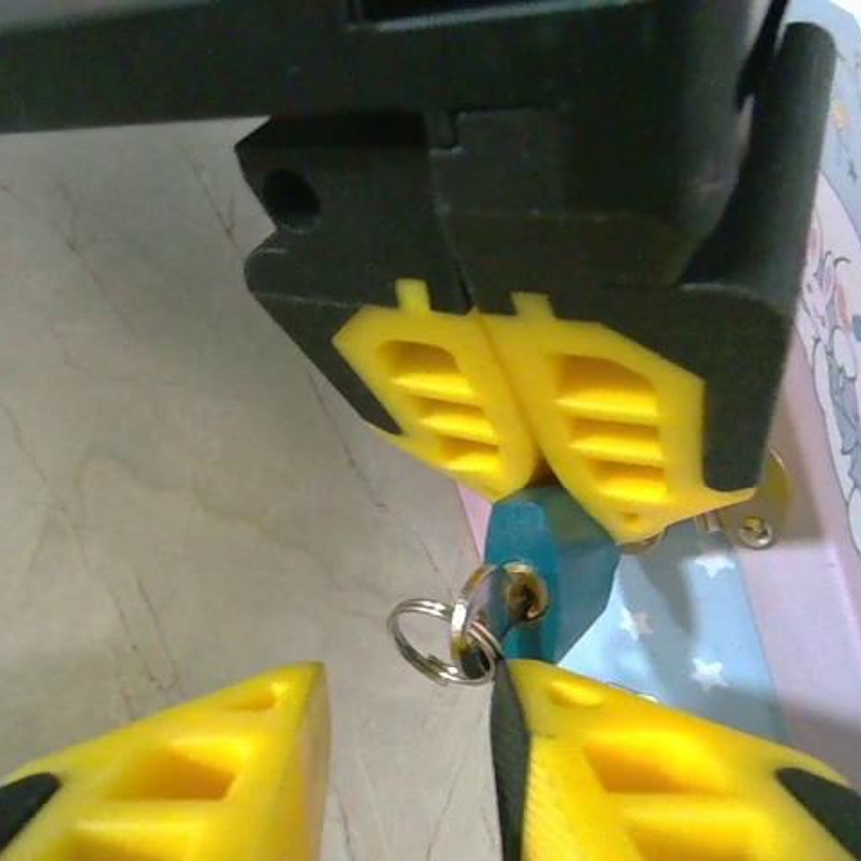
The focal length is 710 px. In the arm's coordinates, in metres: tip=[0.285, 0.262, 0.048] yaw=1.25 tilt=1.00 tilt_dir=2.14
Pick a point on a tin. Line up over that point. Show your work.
Tin: at (858, 449)
Where the gripper would land: (258, 681)
Offset right in the picture ≈ 0.073 m
Offset up in the picture ≈ 0.038 m
Picture right, in the arm's axes = (cos(yaw), sin(yaw)) = (cos(1.25), sin(1.25)) = (0.315, 0.949)
Picture up, in the arm's axes = (-sin(yaw), cos(yaw)) = (-0.949, 0.315)
Move = offset right × picture right + offset up × picture up = 0.073 × (0.315, 0.949) + 0.038 × (-0.949, 0.315) = (-0.013, 0.081) m
Target = tip + move = (0.285, 0.262) + (-0.013, 0.081) = (0.272, 0.343) m
Distance to move = √((-0.013)² + 0.081²) = 0.082 m
Lined up before moving (within 0.02 m)? 0.082 ≥ 0.02, so no
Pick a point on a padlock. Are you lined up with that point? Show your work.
Padlock: at (553, 556)
Where the gripper would land: (258, 681)
Offset right in the picture ≈ 0.016 m
Offset up in the picture ≈ 0.018 m
Picture right, in the arm's axes = (cos(yaw), sin(yaw)) = (cos(1.25), sin(1.25)) = (0.315, 0.949)
Picture up, in the arm's axes = (-sin(yaw), cos(yaw)) = (-0.949, 0.315)
Move = offset right × picture right + offset up × picture up = 0.016 × (0.315, 0.949) + 0.018 × (-0.949, 0.315) = (-0.012, 0.021) m
Target = tip + move = (0.285, 0.262) + (-0.012, 0.021) = (0.273, 0.283) m
Distance to move = √((-0.012)² + 0.021²) = 0.024 m
Lined up (within 0.02 m)? 0.024 ≥ 0.02, so no
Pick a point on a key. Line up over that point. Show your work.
Key: at (517, 589)
Where the gripper would land: (258, 681)
Offset right in the picture ≈ 0.014 m
Offset up in the picture ≈ 0.014 m
Picture right, in the arm's axes = (cos(yaw), sin(yaw)) = (cos(1.25), sin(1.25)) = (0.315, 0.949)
Picture up, in the arm's axes = (-sin(yaw), cos(yaw)) = (-0.949, 0.315)
Move = offset right × picture right + offset up × picture up = 0.014 × (0.315, 0.949) + 0.014 × (-0.949, 0.315) = (-0.009, 0.018) m
Target = tip + move = (0.285, 0.262) + (-0.009, 0.018) = (0.276, 0.280) m
Distance to move = √((-0.009)² + 0.018²) = 0.02012 m
Lined up before moving (within 0.02 m)? 0.02012 ≥ 0.02, so no
